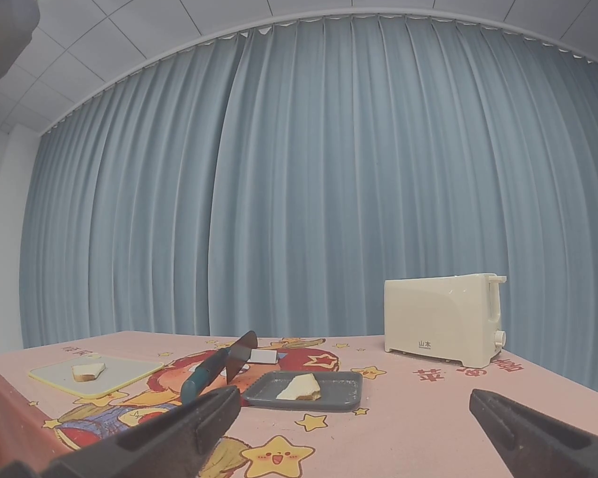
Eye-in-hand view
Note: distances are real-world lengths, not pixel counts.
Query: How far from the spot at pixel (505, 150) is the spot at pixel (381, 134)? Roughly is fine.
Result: 29 in
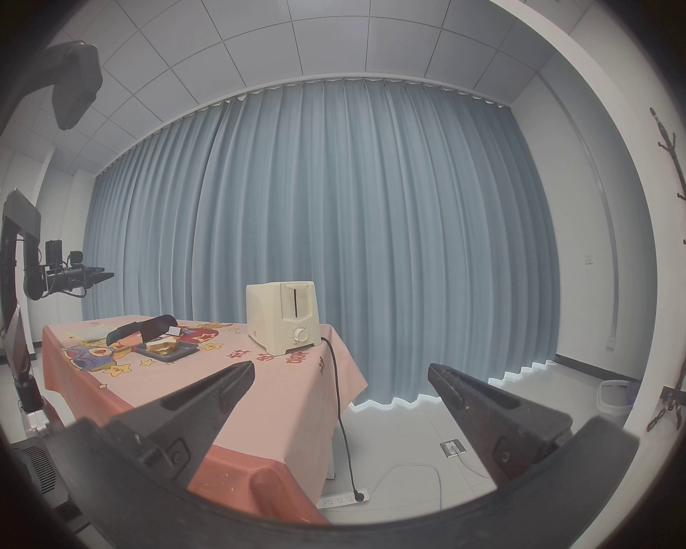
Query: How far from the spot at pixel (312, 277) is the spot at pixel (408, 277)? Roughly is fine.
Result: 24 in
